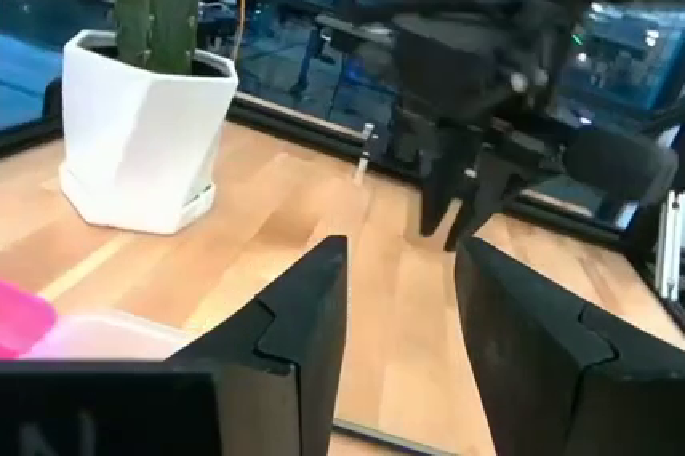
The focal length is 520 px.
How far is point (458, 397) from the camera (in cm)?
36.2
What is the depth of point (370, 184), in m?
0.707
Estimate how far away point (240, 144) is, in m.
0.699
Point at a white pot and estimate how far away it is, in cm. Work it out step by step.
Location: (144, 117)
Edge pixels: (64, 120), (215, 151)
Apparent span = √((215 - 64)² + (151 - 120)²) = 154 px
Actual span ≈ 11.9 cm
Depth = focal length × actual span / apparent span = 520 × 11.9 / 154 = 40.2 cm
